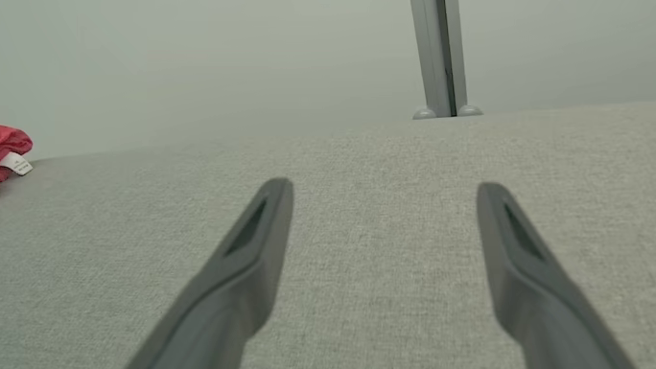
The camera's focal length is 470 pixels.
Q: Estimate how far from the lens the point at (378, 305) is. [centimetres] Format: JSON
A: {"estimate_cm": 23.8}
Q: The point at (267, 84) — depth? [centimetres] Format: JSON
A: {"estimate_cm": 78.6}
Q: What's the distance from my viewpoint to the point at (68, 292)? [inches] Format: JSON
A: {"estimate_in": 12.5}
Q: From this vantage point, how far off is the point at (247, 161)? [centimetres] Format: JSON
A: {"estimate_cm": 43.3}
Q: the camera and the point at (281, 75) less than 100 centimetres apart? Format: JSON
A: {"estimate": true}
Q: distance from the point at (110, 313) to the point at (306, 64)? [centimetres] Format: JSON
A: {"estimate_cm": 53.4}
